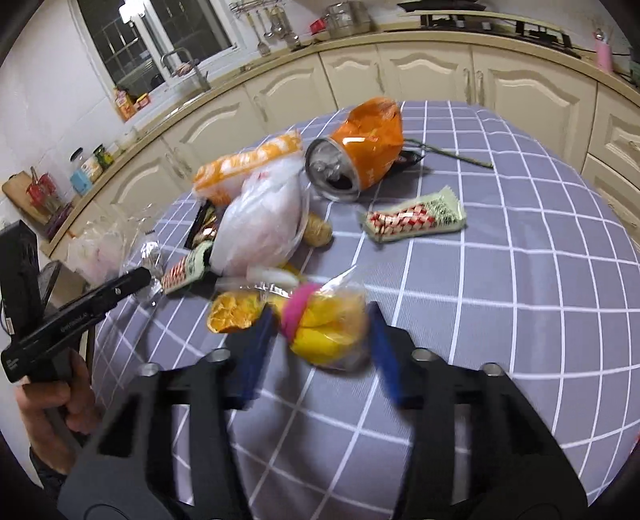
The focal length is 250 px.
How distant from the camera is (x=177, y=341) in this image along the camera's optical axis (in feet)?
0.523

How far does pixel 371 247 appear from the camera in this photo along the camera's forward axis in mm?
159

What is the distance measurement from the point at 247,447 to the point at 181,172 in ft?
3.730

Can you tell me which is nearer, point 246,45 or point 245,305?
point 245,305

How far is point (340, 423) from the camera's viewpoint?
97 millimetres

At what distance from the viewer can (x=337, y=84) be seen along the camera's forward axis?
1069mm

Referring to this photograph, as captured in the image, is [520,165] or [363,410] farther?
[520,165]

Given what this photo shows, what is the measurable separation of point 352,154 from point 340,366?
0.130 meters

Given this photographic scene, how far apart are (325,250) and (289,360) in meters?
0.078

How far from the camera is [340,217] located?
18.6 cm

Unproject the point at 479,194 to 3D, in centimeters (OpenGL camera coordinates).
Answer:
(11.8, 4.0, -15.5)

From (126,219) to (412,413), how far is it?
1258mm

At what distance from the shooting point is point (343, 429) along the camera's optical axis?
0.094m

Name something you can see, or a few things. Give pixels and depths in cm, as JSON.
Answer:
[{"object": "crushed orange can", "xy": [356, 152], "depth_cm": 15.6}, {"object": "white plastic bag", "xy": [260, 228], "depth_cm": 14.0}, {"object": "red-and-white checked wrapper", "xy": [416, 218], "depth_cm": 14.9}]

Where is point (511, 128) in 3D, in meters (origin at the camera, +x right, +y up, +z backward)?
(0.214, 0.134, -0.192)

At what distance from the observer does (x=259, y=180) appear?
0.164 metres

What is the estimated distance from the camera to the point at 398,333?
0.092m

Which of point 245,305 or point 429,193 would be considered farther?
point 429,193
